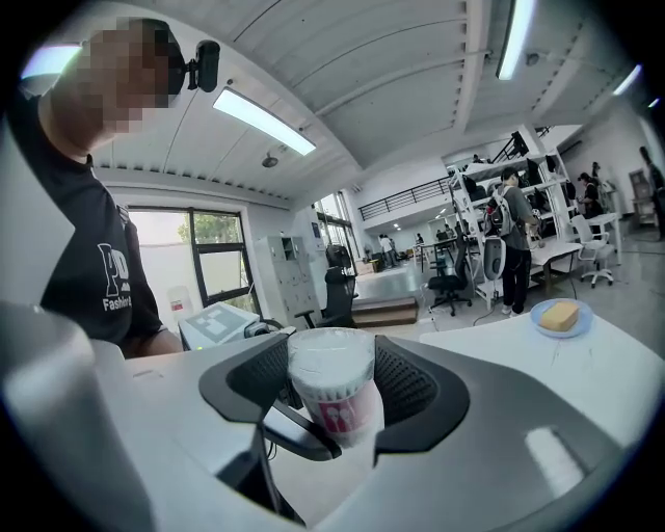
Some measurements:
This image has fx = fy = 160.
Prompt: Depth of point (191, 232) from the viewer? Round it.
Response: 192 cm

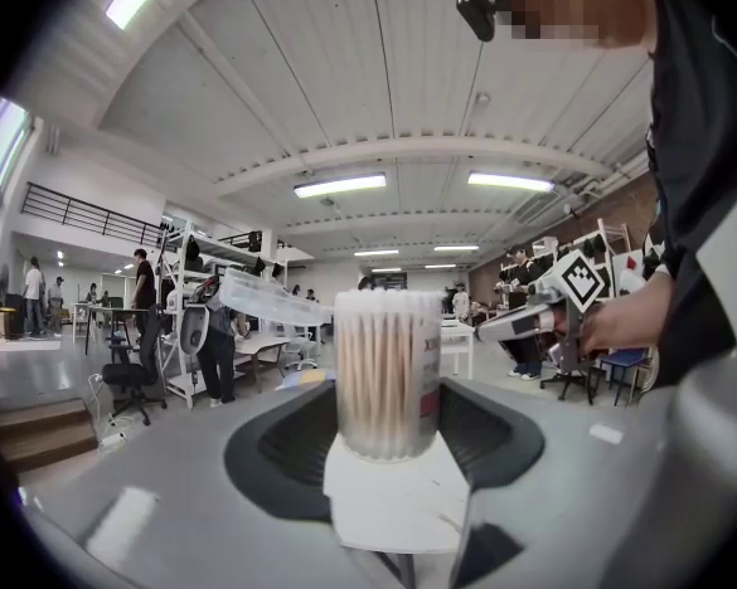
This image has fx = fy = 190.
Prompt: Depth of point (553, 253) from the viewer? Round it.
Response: 223 cm

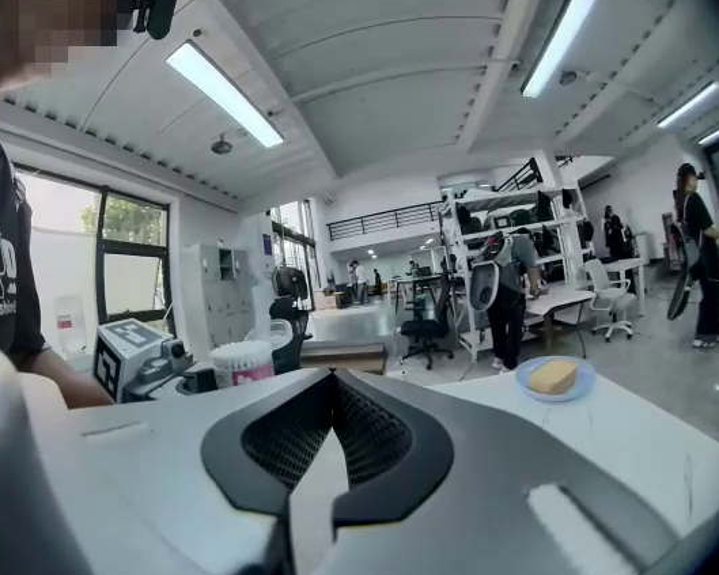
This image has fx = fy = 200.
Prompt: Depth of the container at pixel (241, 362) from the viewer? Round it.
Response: 15 cm

